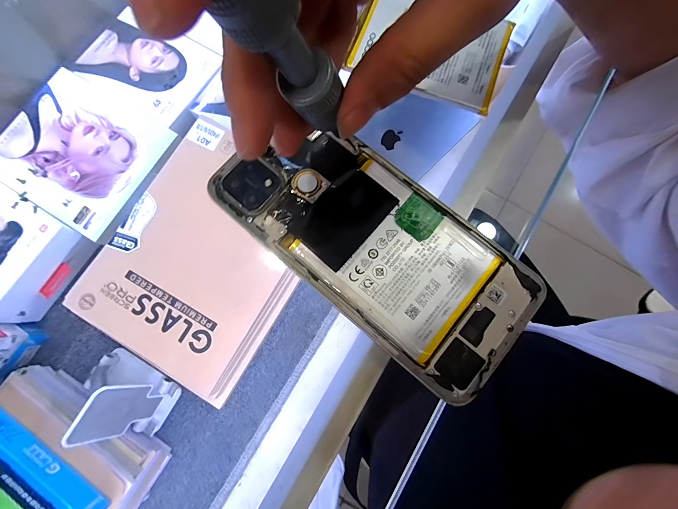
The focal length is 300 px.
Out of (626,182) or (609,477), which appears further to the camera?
(626,182)

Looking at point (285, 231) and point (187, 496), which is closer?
point (285, 231)

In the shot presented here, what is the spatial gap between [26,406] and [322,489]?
344 millimetres

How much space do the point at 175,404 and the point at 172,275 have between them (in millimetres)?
173

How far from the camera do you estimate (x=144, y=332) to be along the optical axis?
0.333 metres

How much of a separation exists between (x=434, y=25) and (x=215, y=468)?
18.79 inches

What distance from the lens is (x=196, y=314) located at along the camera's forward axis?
340mm

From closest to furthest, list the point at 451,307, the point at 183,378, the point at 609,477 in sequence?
the point at 451,307
the point at 609,477
the point at 183,378

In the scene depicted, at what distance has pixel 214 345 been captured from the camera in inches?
13.08

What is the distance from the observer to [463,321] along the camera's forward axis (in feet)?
0.456

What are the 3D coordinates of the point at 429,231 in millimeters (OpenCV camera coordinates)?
(45, -11, 146)

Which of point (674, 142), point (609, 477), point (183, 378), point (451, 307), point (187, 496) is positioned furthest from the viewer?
point (187, 496)

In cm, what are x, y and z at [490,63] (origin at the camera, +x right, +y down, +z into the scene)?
(8.5, -10.8, 16.9)

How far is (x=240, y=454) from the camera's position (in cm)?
37.7

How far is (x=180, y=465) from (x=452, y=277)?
42.8 cm

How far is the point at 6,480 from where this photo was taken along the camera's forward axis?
288 mm

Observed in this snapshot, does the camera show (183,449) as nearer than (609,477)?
No

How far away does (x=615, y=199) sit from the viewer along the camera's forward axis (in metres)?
0.246

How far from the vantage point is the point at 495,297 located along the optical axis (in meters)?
0.141

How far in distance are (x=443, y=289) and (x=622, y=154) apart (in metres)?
0.197

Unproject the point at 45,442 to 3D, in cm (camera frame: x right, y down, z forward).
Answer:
(-32.3, 20.8, 33.0)

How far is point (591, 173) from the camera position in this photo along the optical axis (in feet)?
0.802

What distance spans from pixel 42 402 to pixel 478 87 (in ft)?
1.691
